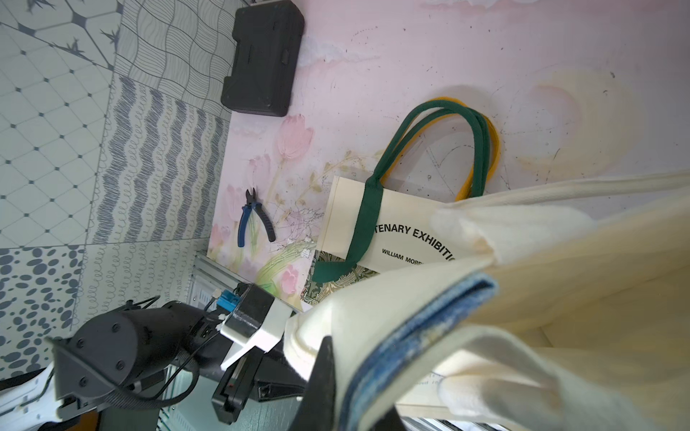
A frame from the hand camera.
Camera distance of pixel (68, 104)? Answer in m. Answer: About 0.458 m from the camera.
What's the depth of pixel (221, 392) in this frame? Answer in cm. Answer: About 22.6 cm from the camera.
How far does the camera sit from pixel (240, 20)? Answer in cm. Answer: About 60.2 cm from the camera.
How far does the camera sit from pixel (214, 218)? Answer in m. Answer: 0.724 m from the camera.
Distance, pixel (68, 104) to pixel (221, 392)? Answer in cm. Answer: It's about 58.4 cm.
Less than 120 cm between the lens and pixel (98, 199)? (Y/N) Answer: Y.
